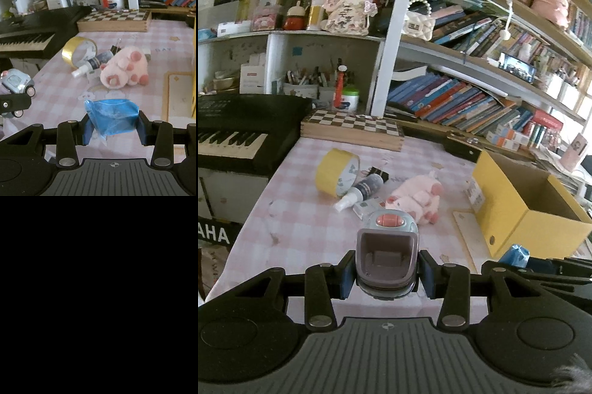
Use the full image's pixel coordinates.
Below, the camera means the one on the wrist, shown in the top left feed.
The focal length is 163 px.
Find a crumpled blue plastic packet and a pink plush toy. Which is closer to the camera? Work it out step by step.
Crumpled blue plastic packet: at (112, 116), depth ≈ 12.1 cm
Pink plush toy: at (124, 69), depth ≈ 32.8 cm
Depths: 12.1 < 32.8
Closer to the camera: crumpled blue plastic packet
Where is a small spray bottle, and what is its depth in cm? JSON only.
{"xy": [93, 62], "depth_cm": 40.3}
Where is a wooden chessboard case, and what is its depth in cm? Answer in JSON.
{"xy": [115, 21], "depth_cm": 58.3}
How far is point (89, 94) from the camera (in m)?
0.357
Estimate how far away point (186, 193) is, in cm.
3.7
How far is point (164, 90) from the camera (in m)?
0.335
